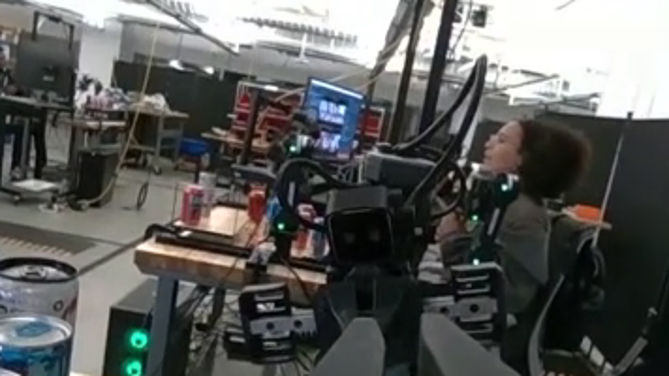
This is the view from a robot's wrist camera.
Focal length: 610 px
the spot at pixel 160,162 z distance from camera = 541.2 centimeters
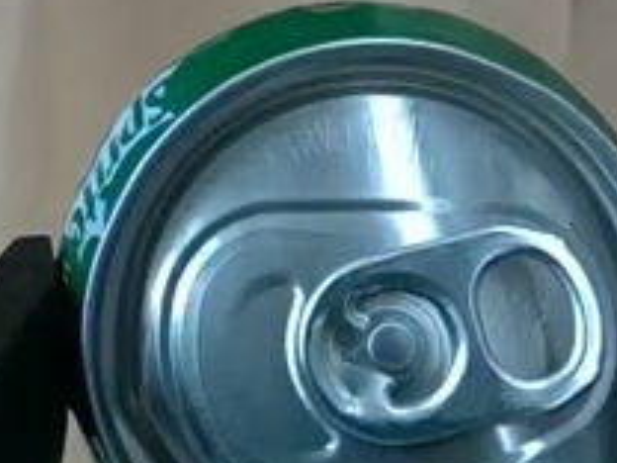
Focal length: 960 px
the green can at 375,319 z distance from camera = 8.3 centimeters
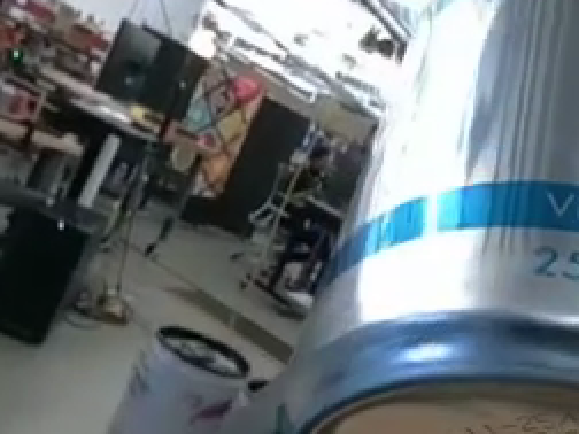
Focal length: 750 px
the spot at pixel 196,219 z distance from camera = 538.1 centimeters
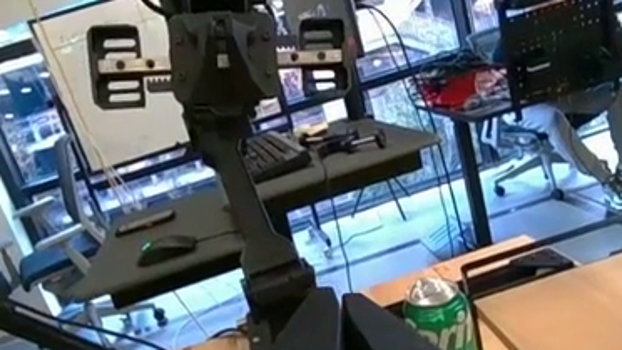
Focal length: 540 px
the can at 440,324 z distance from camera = 51.1 centimeters
